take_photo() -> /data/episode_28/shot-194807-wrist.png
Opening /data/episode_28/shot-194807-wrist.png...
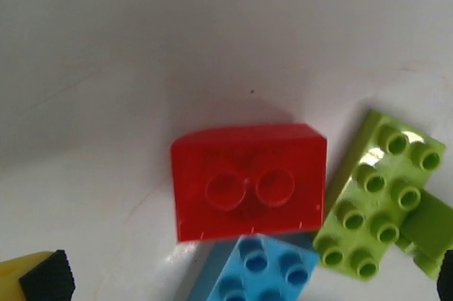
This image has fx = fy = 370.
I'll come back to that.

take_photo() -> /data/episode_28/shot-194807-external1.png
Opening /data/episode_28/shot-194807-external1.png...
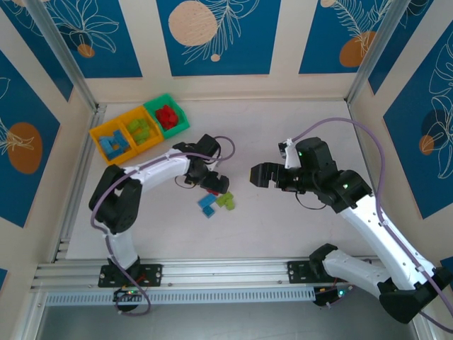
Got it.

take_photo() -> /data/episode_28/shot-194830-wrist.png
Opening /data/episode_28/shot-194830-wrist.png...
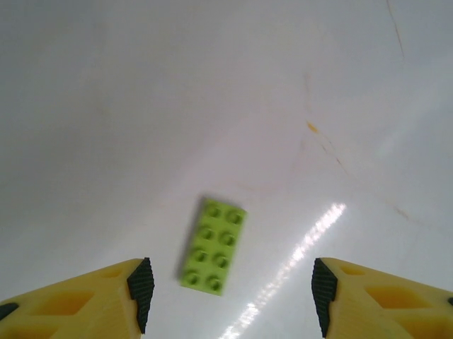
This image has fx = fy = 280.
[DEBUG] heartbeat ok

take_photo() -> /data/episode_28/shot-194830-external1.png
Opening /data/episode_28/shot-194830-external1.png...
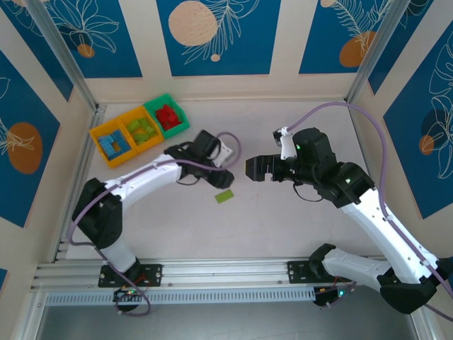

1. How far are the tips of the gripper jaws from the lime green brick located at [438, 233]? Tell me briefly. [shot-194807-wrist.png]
Distance is 7.6 centimeters.
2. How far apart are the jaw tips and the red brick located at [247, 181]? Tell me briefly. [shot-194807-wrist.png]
It's 3.0 centimeters.
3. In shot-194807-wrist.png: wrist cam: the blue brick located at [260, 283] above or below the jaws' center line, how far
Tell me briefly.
About 3.2 centimeters down.
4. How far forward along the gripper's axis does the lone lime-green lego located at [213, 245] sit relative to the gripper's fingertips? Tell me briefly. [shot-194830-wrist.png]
8.6 centimeters more.
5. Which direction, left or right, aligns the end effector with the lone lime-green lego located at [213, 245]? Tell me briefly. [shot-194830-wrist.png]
For the lone lime-green lego located at [213, 245], it's left.
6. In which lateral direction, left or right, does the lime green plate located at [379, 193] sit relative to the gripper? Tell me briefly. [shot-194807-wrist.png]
Right!
